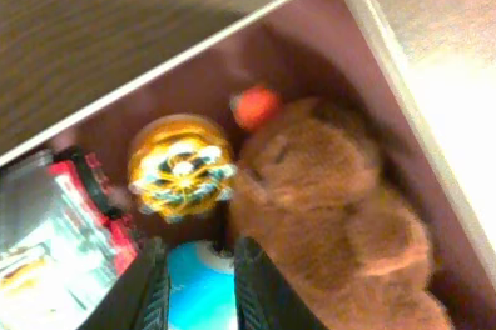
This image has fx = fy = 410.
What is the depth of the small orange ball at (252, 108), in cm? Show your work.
Physical size ≈ 2.4 cm
Edge pixels: (235, 120), (276, 93)
Apparent size = √((276 - 235)² + (120 - 93)²) = 49 px
Depth = focal length · physical size / apparent size = 410 · 2.4 / 49 = 20.1 cm
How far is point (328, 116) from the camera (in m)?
0.17
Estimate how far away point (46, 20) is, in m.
0.21
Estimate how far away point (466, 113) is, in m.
0.27
